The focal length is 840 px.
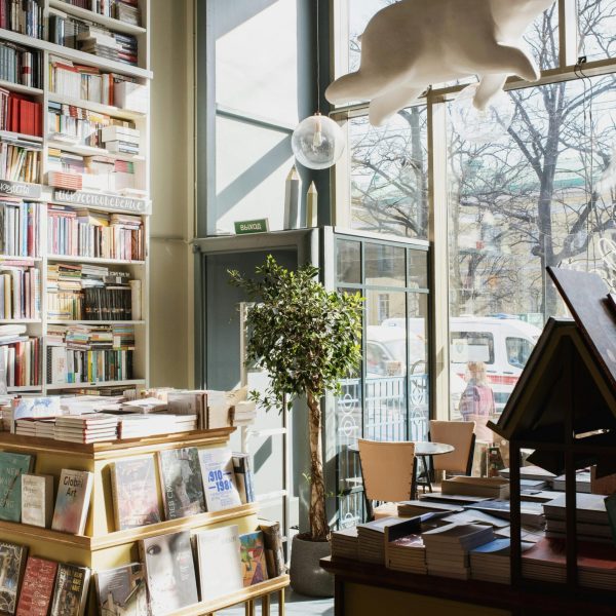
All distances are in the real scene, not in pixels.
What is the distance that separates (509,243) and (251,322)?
2.54 meters

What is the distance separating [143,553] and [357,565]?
1370 millimetres

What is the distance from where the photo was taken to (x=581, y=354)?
2.05 metres

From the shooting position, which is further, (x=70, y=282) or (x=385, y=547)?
(x=70, y=282)

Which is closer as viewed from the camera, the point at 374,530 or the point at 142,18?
the point at 374,530

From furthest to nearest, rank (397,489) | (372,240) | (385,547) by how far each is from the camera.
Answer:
(372,240), (397,489), (385,547)

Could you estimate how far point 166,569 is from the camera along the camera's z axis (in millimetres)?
3576

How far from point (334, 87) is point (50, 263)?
4.05 metres

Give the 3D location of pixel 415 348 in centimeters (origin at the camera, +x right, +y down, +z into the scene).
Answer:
(92, 35, 720)

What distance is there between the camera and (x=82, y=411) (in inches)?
149

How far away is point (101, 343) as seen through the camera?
617 centimetres

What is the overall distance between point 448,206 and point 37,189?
137 inches

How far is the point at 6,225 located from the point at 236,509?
273cm

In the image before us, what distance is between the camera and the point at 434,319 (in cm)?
727

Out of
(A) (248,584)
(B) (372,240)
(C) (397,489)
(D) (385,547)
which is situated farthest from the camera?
(B) (372,240)

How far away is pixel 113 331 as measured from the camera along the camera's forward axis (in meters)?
6.29

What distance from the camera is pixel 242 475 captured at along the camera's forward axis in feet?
13.1

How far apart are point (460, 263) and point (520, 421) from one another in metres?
5.20

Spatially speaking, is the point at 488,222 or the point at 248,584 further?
the point at 488,222

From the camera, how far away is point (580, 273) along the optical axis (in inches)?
86.6

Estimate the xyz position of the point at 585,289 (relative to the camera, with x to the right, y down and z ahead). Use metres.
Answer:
(0.71, -0.05, 2.15)

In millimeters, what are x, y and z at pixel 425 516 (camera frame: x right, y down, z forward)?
(358, 636, 2547)

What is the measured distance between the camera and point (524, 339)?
684 cm
